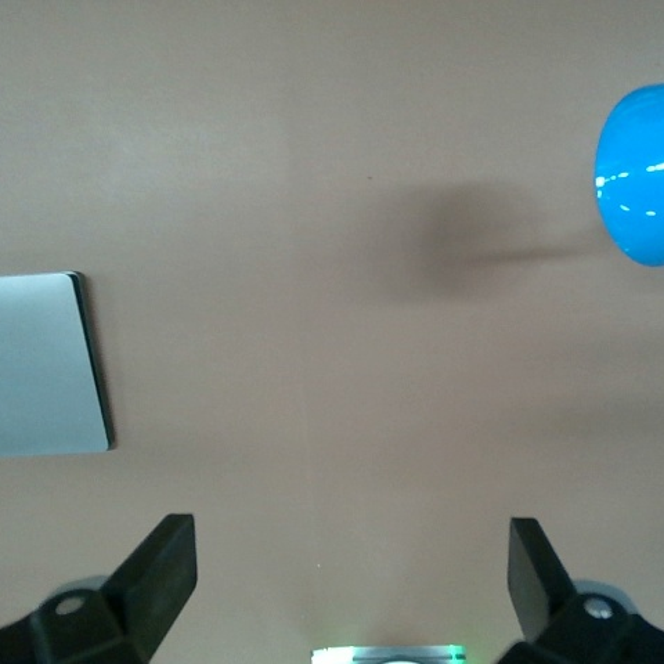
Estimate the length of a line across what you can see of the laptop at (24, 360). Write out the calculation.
True size ≈ 21.2 cm
Edge pixels: (21, 275), (29, 454)
Size in pixels = √((29 − 21)² + (454 − 275)²) = 179 px
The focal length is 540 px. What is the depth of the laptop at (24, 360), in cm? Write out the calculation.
Distance from the camera = focal length × true size / size in pixels = 540 × 21.2 / 179 = 64.0 cm
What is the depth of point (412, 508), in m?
0.64
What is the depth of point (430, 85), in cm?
54.5
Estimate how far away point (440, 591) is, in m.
0.67
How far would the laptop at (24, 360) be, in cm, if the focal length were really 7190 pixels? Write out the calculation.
Distance from the camera = focal length × true size / size in pixels = 7190 × 21.2 / 179 = 851.6 cm
